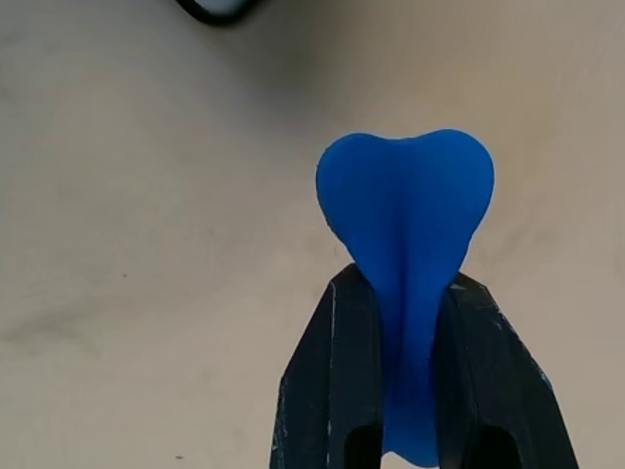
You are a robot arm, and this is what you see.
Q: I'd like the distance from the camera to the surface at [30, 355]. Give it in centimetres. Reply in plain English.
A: The distance between the lens and the surface at [30, 355] is 21.6 cm.
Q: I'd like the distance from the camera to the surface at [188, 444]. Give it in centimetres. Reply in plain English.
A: The distance between the lens and the surface at [188, 444] is 23.5 cm.
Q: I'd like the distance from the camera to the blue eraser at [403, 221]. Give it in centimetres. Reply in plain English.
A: The distance between the lens and the blue eraser at [403, 221] is 10.3 cm.
